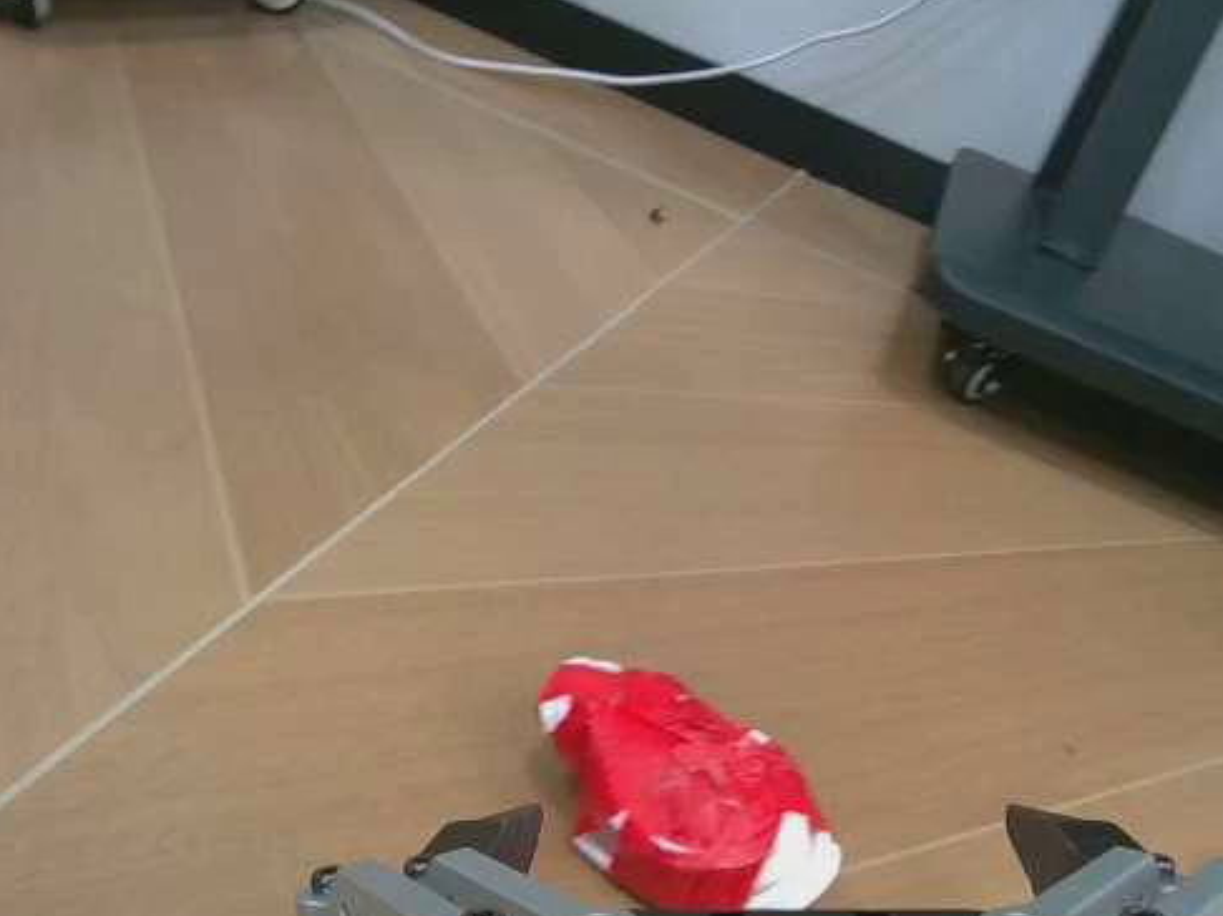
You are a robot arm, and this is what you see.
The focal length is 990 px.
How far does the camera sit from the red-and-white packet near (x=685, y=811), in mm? I'd say 252 millimeters.
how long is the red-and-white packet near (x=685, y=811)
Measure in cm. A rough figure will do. About 9 centimeters, I think.
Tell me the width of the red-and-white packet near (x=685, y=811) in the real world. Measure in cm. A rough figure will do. Just about 5 centimeters.
